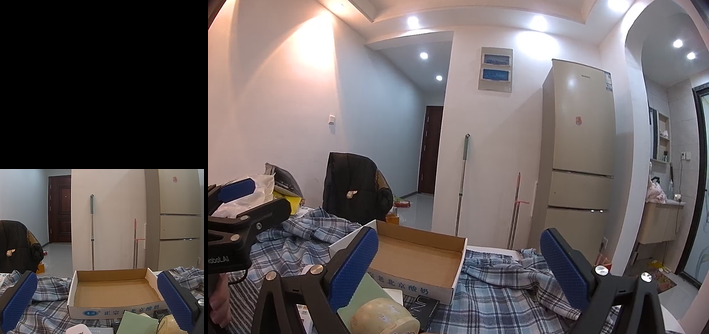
the plaid cloth at pixel (x=41, y=324) z distance from camera - 0.25 metres.
point (x=36, y=243) z distance from camera - 1.41 metres.
point (x=111, y=199) z distance from camera - 1.69 metres.
point (x=99, y=172) z distance from camera - 1.60 metres.
point (x=16, y=219) z distance from camera - 2.41 metres.
point (x=163, y=202) z distance from camera - 1.24 metres.
camera distance point (x=40, y=271) minus point (x=202, y=188) - 0.79 metres.
